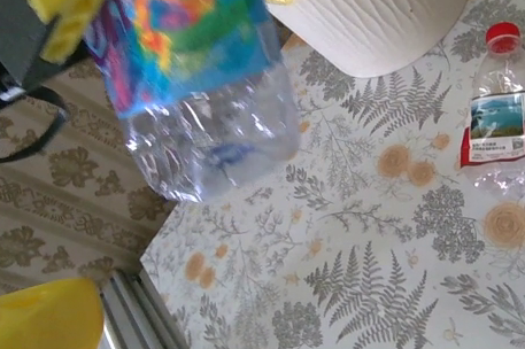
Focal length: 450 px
<question>If this image had been mistakenly mirrored left-to-right, on which side of the blue multicoloured label at column 174, row 35 would the crushed red-labelled bottle at column 516, row 130 appear, right or left? Answer in JSON.</question>
<answer>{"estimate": "left"}</answer>
<question>Which way should the gripper move sideways to bump into the crushed red-labelled bottle at column 516, row 130, right or left, from the camera's view? Answer in JSON.</question>
<answer>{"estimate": "right"}</answer>
<question>Picture a shutter sliding up over the image from the bottom. Which gets covered first: the plastic bottle at column 199, row 90 or the blue multicoloured label at column 174, row 35? Answer in JSON.</question>
<answer>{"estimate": "the plastic bottle"}</answer>
<question>If the photo is trimmed a little at a time from the top, which of the blue multicoloured label at column 174, row 35 or the crushed red-labelled bottle at column 516, row 130 gets cut off first? Answer in JSON.</question>
<answer>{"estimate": "the blue multicoloured label"}</answer>
